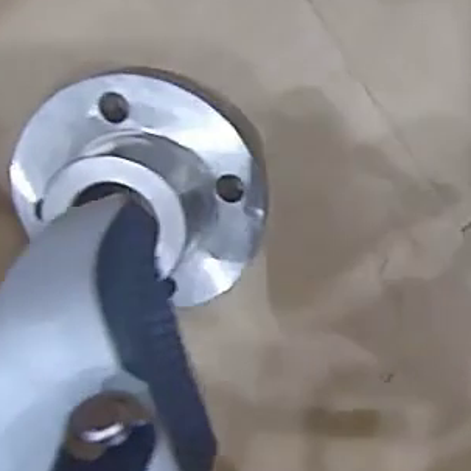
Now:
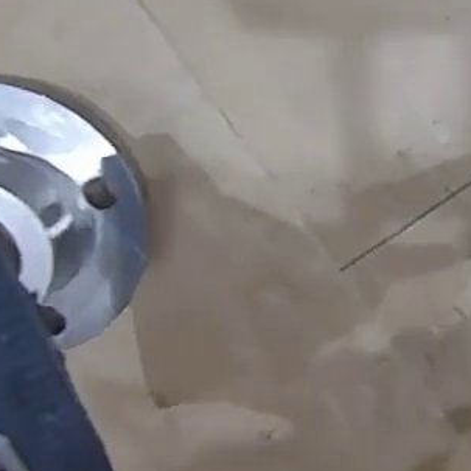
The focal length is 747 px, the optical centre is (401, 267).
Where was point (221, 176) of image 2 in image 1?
[358, 140]
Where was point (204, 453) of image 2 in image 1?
[329, 389]
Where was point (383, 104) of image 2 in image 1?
out of view
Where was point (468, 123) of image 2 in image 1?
out of view
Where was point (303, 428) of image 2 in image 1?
[419, 372]
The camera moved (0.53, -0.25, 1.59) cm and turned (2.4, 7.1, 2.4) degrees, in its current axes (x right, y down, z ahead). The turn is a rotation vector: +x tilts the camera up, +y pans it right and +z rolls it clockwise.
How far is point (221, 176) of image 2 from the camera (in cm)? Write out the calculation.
Same point in image 1: (358, 140)
Lens distortion: small
Without the rotation = (358, 140) rotated by (-2.4, -7.1, -2.4) degrees = (260, 174)
Parallax in x = 260 - 221 = 39 px
Pixels from centre = 260 - 401 = -141 px
Depth = (focal length × move right - pixels from centre × move ahead) / parallax = (747 × 0.53 - (-141) × 1.59) / 39 = (395.91 - (-224.19)) / 39 = 620.1 / 39 = 15.9 cm
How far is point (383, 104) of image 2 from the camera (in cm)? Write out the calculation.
Same point in image 1: out of view, so can't triangulate
Depth ≈ 15.4 cm
